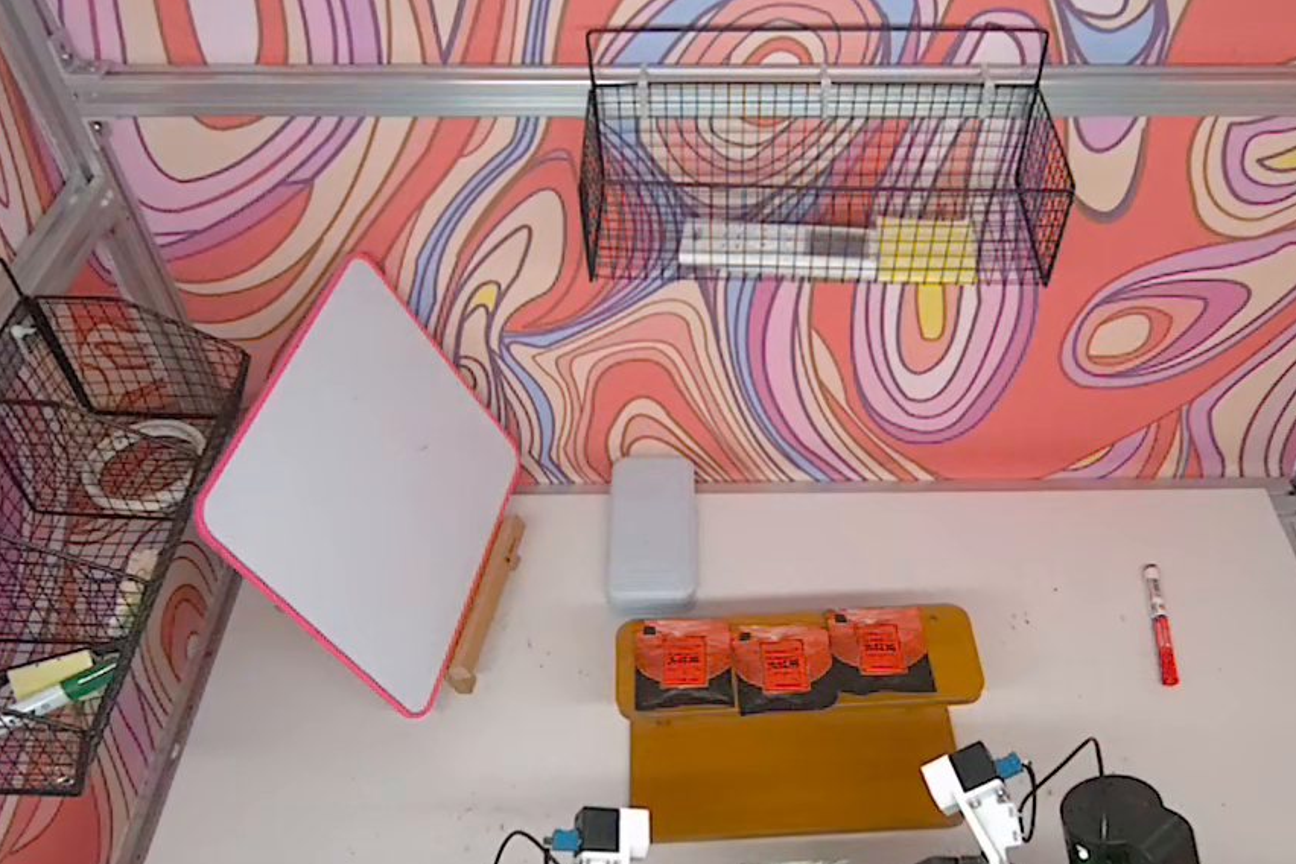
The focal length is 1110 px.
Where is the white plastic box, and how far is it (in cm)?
(651, 514), 118.3 cm
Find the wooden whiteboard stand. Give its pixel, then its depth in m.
(479, 624), 1.050 m
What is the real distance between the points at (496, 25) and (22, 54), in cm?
36.3
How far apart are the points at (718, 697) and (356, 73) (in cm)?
58.7
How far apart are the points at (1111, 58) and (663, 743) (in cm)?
69.6
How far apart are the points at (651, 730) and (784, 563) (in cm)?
23.7
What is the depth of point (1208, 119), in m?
0.957
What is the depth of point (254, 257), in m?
1.045
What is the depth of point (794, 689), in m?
0.887
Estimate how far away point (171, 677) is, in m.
1.107
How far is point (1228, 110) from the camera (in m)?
0.952
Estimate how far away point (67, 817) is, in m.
0.930
